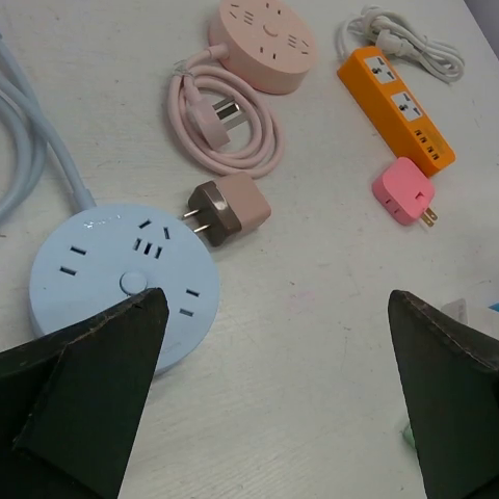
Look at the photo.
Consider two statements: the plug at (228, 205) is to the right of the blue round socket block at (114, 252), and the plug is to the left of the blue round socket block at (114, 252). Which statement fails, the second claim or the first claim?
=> the second claim
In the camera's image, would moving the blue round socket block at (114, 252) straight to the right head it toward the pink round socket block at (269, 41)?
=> yes
